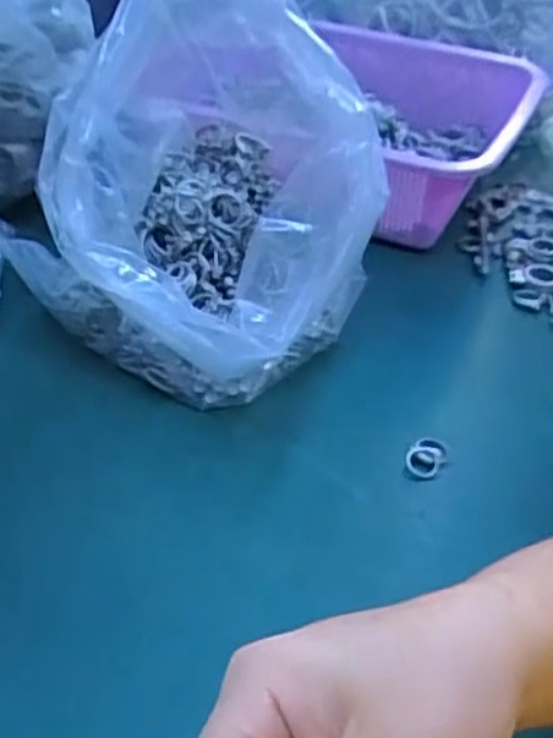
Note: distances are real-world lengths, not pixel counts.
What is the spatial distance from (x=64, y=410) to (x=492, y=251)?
1.094ft

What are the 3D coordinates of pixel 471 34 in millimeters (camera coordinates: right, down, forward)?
(152, -260, 715)

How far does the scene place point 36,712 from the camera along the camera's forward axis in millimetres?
333

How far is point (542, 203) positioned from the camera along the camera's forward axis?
0.685 meters

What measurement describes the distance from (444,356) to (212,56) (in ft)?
0.766

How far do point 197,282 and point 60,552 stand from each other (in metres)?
0.186

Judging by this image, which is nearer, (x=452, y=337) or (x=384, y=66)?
(x=452, y=337)

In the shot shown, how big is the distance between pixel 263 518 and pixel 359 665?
211 mm

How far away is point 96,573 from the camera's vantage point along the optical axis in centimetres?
39.7

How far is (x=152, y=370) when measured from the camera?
1.629 feet

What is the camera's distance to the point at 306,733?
0.686ft

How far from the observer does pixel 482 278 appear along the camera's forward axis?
1.991 feet

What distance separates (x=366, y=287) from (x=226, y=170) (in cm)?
12.3

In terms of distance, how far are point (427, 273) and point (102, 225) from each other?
0.261 metres

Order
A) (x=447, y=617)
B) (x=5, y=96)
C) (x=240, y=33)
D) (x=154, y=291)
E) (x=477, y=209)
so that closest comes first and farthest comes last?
(x=447, y=617)
(x=154, y=291)
(x=240, y=33)
(x=5, y=96)
(x=477, y=209)

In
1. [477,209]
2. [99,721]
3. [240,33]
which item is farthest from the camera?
[477,209]

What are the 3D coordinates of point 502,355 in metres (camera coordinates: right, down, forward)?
(0.144, -0.007, 0.553)

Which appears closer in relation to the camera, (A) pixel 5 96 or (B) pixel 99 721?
(B) pixel 99 721

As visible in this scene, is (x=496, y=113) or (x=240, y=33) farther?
(x=496, y=113)

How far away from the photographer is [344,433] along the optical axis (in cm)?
48.5

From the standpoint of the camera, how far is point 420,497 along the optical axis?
44.6 centimetres

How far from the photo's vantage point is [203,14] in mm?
504

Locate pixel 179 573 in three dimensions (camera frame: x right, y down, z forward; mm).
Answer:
(-48, 100, 397)
